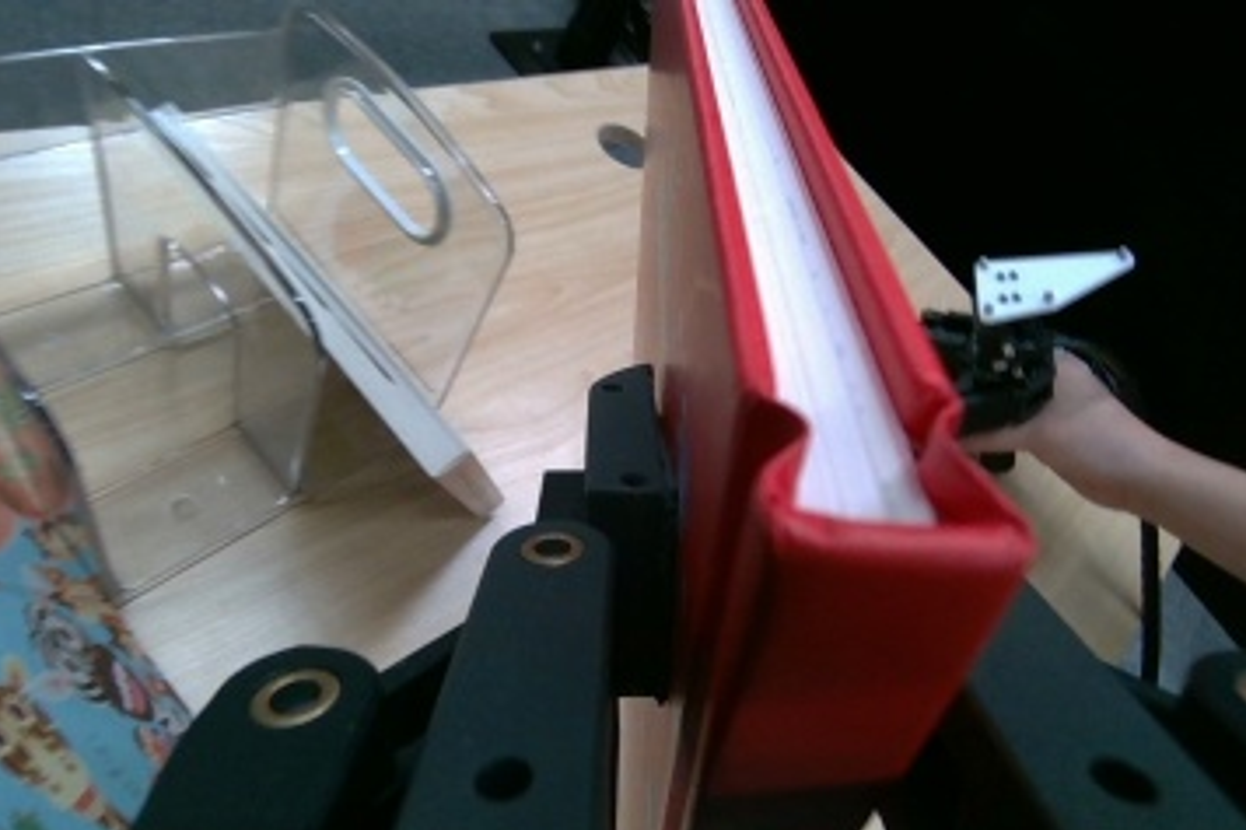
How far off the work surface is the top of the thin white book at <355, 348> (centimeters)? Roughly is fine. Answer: It reaches 12 centimeters.
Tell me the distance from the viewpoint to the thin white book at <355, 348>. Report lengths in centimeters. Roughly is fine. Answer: That's 26 centimeters.
